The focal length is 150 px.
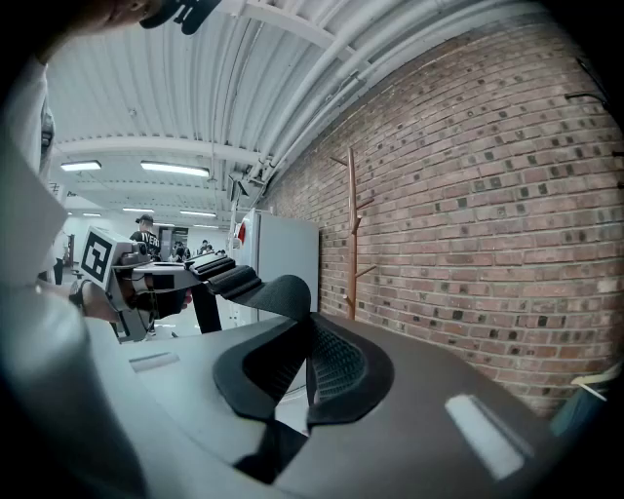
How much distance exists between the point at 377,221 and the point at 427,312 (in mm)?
539

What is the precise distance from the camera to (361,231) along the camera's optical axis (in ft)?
2.97

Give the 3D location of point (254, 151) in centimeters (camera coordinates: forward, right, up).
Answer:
(211.1, -97.2, 159.1)

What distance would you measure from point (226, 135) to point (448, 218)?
268.0 centimetres

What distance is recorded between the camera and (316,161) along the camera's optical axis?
1388mm

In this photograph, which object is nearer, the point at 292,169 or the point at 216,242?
the point at 292,169

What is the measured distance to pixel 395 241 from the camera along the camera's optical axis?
70.4cm

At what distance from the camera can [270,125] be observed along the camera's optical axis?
1.58 meters

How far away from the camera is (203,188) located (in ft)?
10.59

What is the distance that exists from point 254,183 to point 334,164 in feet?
6.61

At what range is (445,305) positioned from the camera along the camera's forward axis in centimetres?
47.5

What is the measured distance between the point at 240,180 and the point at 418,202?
298.1cm

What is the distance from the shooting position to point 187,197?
10.870 feet

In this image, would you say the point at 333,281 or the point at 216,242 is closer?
the point at 333,281

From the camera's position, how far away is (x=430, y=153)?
0.52 meters

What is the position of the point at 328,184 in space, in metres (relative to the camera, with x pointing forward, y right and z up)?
(1.208, 0.130, 0.535)

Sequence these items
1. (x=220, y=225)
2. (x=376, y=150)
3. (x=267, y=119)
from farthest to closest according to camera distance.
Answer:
(x=220, y=225) → (x=267, y=119) → (x=376, y=150)
